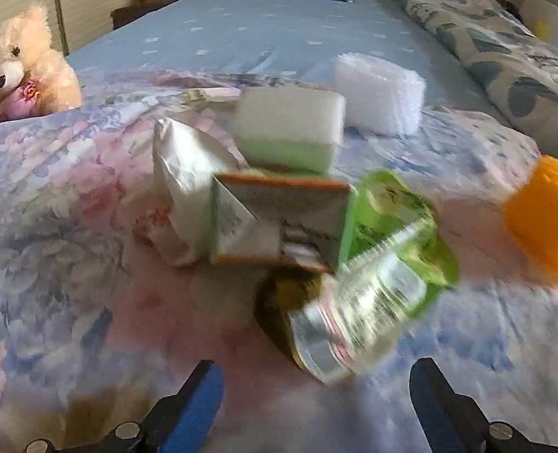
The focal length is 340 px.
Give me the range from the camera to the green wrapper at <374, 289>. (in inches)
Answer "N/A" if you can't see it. 5.7 in.
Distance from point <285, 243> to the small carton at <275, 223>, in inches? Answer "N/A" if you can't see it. 0.3 in.
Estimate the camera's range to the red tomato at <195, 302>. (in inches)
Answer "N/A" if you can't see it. N/A
